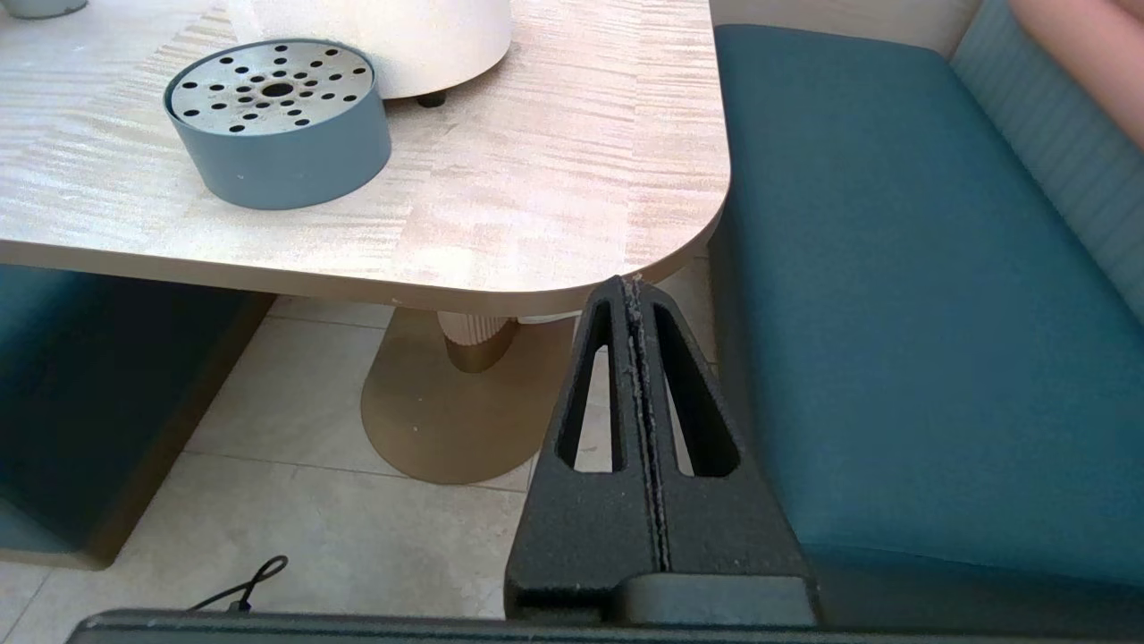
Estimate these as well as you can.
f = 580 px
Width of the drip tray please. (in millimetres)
114

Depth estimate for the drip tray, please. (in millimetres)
322

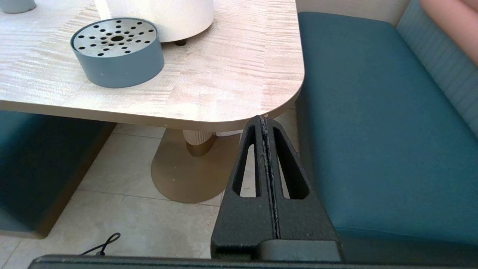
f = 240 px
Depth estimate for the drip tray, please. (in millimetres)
330

